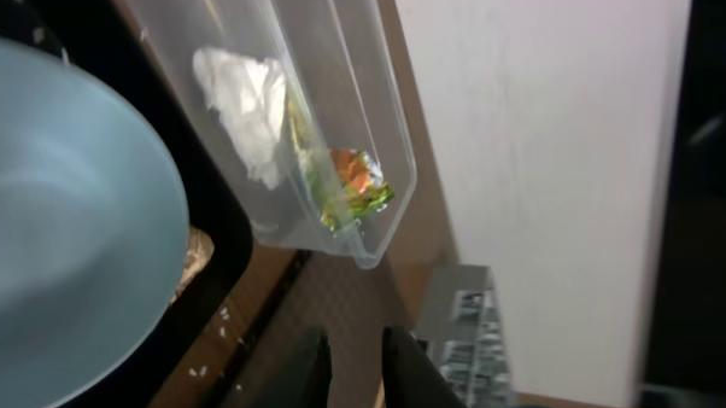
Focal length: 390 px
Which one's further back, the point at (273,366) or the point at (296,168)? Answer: the point at (273,366)
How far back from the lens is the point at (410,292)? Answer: approx. 23.8 in
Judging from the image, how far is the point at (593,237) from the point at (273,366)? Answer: approx. 26.5 in
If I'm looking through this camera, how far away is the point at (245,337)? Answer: approx. 11.6 in
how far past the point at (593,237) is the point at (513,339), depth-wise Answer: approx. 10.7 in
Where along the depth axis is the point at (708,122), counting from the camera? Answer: approx. 22.5 in
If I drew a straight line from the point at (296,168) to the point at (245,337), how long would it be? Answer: approx. 5.6 in
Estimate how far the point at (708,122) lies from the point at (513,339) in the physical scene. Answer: approx. 26.0 in
